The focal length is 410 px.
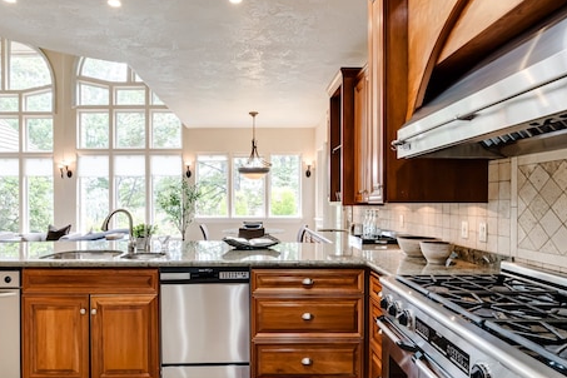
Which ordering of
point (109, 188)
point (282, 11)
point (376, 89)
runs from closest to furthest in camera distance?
1. point (376, 89)
2. point (282, 11)
3. point (109, 188)

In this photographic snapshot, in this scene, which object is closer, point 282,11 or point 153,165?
point 282,11

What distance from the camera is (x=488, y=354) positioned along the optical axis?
1.12 m

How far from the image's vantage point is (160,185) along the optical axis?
891 centimetres

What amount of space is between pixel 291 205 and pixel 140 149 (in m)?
3.54

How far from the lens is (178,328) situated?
8.34 feet

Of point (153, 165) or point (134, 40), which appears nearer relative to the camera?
point (134, 40)

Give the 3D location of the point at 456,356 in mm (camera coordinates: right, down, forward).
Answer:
(545, 531, 1296)

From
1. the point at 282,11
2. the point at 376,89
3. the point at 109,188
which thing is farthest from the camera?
the point at 109,188

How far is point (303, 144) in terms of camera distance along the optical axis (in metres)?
8.95

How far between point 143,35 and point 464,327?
362cm

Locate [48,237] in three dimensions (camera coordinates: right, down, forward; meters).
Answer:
(-4.02, 0.82, 6.69)

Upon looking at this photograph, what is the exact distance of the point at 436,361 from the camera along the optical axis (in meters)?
1.43

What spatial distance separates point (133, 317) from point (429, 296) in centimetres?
181

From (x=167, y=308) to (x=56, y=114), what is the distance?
314 inches

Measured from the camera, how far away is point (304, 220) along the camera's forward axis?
29.2ft

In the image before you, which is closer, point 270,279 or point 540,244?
point 540,244

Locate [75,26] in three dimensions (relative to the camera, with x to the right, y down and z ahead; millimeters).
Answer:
(-1826, -1416, 3574)

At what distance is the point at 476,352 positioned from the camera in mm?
1179

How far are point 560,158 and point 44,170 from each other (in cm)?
961

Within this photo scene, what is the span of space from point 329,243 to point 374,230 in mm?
862

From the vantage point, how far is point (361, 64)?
481 cm

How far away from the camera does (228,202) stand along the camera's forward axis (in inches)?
348
